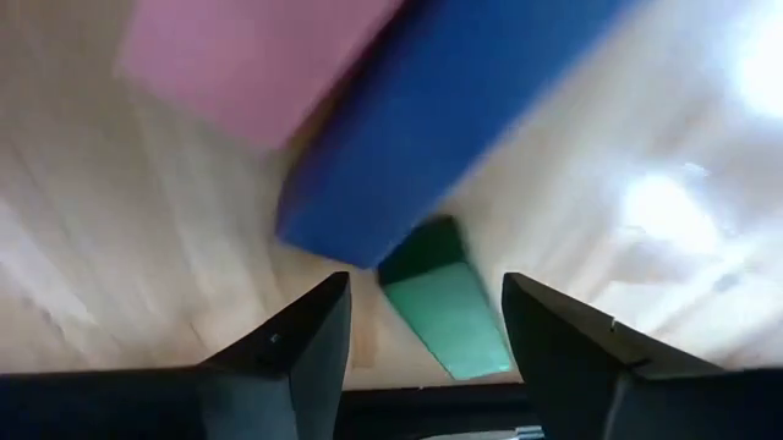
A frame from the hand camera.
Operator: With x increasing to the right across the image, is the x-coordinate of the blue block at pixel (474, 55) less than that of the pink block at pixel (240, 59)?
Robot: No.
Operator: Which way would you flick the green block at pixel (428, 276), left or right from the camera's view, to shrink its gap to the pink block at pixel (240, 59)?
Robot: Left.
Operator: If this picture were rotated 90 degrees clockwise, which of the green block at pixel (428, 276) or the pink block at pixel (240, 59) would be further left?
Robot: The green block.
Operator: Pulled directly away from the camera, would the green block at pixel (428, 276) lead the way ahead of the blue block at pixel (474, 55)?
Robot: Yes.
